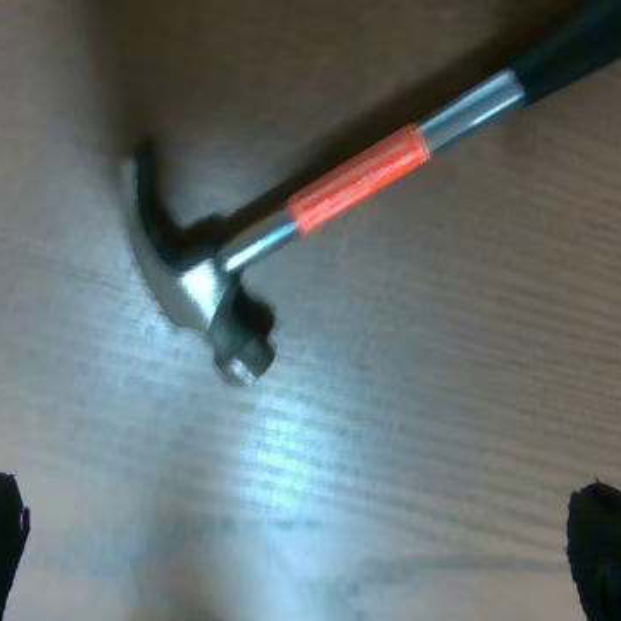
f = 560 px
1. What's the distance from my viewpoint to the hammer at pixel (194, 259) in cm? Answer in a sentence.
It's 14.2 cm away.
2. is the hammer at pixel (194, 259) more right than the gripper fingers
no
